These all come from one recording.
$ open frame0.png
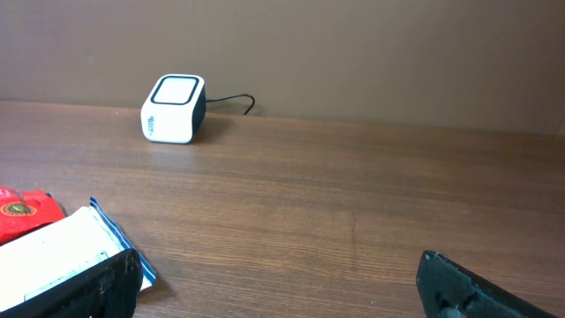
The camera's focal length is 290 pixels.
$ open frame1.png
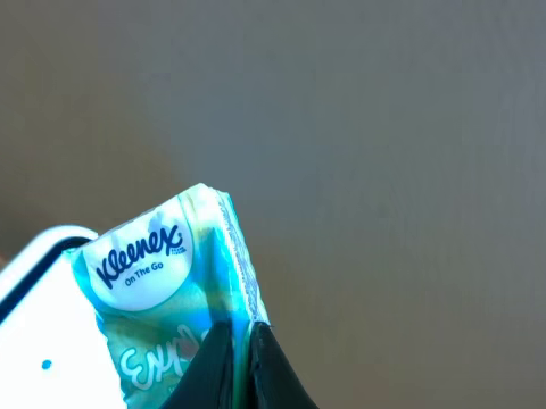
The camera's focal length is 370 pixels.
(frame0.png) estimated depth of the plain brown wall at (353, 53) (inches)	21
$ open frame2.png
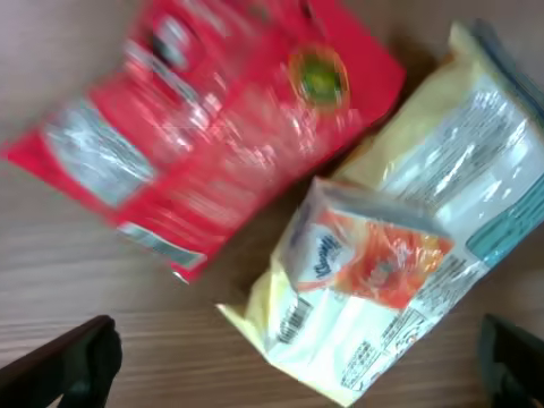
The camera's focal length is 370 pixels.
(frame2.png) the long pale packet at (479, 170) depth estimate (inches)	7
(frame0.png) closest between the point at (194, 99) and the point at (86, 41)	point at (194, 99)
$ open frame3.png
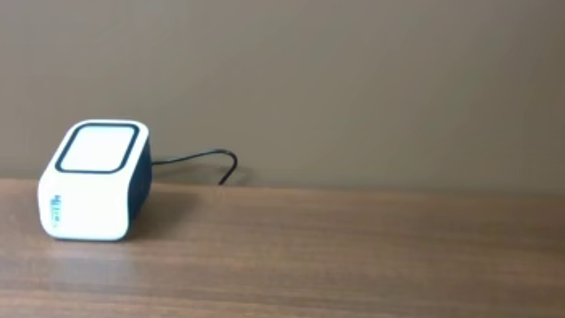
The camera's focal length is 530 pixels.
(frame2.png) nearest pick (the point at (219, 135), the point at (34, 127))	point at (219, 135)
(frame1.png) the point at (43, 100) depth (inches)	8
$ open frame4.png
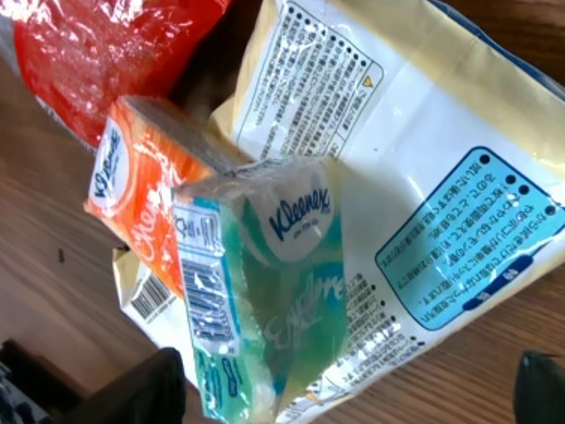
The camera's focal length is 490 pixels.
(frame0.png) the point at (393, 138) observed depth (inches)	21
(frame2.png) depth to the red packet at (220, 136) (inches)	6
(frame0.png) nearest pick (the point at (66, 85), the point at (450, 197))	point at (450, 197)
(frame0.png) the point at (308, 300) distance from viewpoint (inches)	10
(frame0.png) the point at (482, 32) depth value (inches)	20
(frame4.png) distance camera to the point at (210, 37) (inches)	8
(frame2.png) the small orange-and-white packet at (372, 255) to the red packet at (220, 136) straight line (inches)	3
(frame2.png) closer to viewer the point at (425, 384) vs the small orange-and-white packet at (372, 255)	small orange-and-white packet at (372, 255)
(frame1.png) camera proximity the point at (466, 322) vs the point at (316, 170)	point at (316, 170)
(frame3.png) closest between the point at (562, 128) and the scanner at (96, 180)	scanner at (96, 180)
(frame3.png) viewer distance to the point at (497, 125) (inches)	24
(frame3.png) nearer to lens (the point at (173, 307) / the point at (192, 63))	point at (173, 307)
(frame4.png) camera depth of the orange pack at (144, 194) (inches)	7
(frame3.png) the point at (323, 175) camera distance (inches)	25
